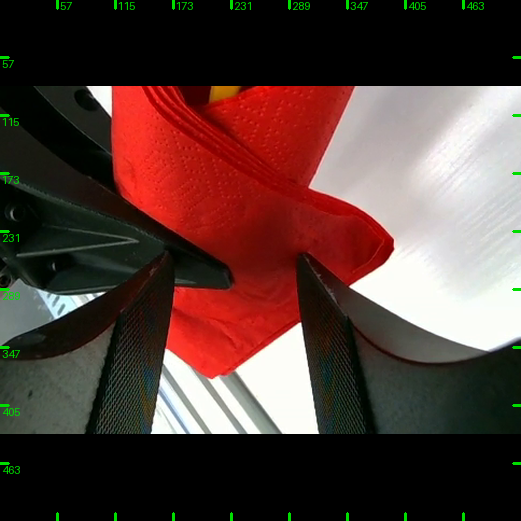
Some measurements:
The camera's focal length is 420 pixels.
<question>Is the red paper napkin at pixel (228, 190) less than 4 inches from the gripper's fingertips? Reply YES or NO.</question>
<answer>YES</answer>
